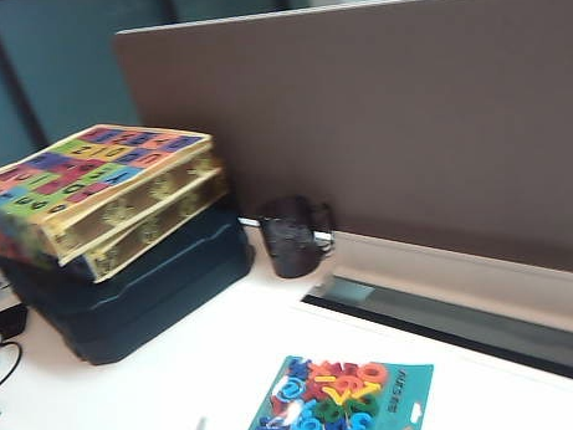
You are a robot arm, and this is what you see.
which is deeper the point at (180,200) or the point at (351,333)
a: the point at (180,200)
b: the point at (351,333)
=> a
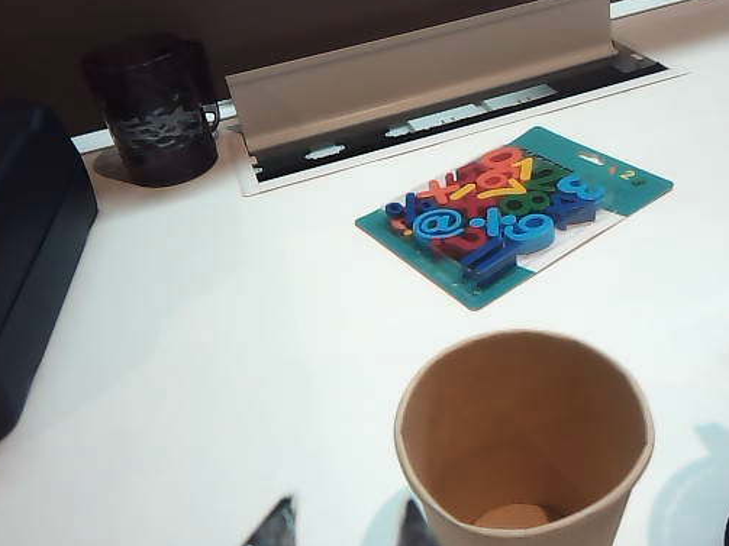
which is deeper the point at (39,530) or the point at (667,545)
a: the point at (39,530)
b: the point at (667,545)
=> a
